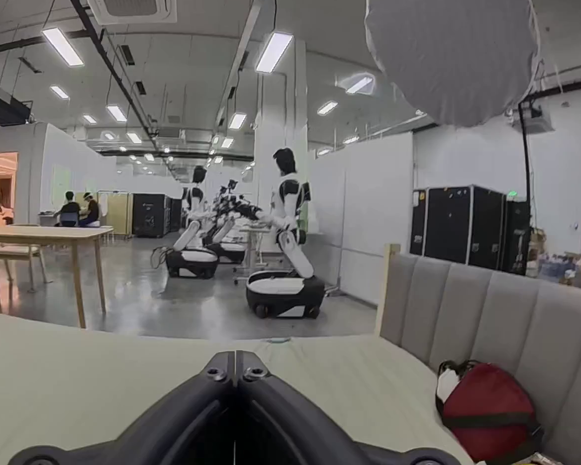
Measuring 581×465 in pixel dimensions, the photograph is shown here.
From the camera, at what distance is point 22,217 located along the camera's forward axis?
4.519m

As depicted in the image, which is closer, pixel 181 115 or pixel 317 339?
pixel 317 339

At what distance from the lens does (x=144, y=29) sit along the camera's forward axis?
4.678m

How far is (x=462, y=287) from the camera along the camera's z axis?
0.718m

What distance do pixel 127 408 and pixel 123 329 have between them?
65.20 inches

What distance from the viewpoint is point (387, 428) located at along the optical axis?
0.523 m

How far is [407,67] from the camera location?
1084 millimetres

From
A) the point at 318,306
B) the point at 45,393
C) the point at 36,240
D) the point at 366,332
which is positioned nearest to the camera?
the point at 45,393

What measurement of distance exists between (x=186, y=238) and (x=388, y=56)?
10.737 ft

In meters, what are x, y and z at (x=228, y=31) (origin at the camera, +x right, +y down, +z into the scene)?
(-1.198, -4.555, 5.223)

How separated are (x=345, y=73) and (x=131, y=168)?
676.0 cm

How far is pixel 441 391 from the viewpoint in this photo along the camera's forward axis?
0.597m

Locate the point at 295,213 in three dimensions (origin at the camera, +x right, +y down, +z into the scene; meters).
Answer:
(0.043, -0.166, 2.424)

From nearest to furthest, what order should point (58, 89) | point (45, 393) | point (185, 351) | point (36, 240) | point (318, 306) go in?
1. point (45, 393)
2. point (185, 351)
3. point (36, 240)
4. point (318, 306)
5. point (58, 89)

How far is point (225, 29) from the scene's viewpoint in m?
5.137

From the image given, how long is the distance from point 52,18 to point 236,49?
434.2cm

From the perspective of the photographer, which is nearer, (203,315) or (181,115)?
(203,315)

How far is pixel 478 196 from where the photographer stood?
341.0cm

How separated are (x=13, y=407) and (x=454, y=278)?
1.192m

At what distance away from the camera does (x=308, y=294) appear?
2445mm

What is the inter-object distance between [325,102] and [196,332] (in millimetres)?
8115

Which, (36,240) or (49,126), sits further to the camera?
(49,126)

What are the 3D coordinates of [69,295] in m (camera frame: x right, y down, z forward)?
(-2.317, 0.684, 2.315)
